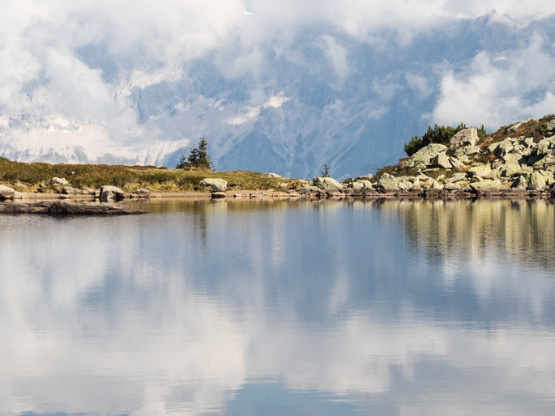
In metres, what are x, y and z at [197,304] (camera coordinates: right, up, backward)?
(-2.33, -2.82, -33.96)

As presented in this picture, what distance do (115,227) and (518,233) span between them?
24721 millimetres

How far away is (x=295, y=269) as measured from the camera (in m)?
45.2

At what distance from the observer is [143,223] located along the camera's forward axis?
3005 inches

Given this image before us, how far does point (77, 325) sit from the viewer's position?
99.0ft

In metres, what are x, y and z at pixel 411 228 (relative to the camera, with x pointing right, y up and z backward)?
(8.24, -1.25, -70.56)

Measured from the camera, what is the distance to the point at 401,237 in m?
62.6

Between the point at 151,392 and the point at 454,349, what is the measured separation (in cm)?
759

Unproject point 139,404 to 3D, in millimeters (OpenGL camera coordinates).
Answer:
(-2429, -3466, -20663)

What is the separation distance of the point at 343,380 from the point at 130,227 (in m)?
50.3

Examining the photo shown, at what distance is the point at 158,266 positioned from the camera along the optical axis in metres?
46.0

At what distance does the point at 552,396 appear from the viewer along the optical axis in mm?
20907

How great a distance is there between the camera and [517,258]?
48311mm

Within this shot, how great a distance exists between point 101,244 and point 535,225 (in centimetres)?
2738

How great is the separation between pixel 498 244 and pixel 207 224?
25014 millimetres

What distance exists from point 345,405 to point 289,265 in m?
26.2

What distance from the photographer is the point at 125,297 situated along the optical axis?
36112 mm

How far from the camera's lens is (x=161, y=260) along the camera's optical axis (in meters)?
48.8
